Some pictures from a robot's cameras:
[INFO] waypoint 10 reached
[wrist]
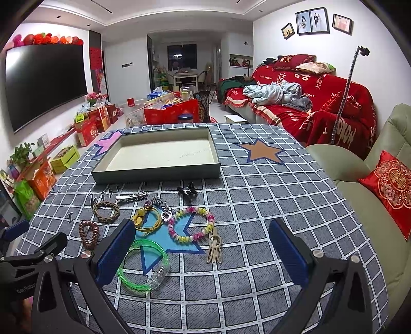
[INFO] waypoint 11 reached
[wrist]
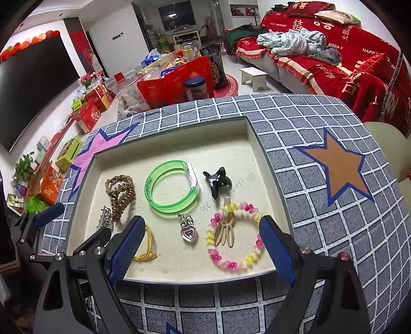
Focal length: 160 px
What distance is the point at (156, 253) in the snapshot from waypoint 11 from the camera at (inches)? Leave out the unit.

6.4

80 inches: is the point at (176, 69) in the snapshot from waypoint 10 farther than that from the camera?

yes

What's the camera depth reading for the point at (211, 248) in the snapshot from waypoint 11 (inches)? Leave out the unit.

5.9

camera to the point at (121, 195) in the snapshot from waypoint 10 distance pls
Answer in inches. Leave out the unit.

11.0

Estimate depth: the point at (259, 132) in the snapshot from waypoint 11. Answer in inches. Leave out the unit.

9.7

